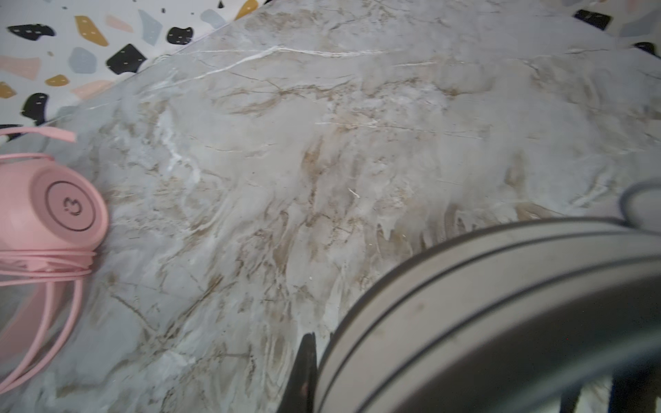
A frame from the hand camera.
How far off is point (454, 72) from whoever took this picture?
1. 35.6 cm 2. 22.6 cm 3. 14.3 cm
1.
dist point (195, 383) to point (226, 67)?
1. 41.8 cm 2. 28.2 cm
1.
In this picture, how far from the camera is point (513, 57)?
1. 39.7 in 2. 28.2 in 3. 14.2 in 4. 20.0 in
3.
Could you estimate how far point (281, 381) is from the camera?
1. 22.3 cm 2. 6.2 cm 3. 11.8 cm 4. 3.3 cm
1.
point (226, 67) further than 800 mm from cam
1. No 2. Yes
1.
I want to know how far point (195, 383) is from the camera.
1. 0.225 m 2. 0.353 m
1.
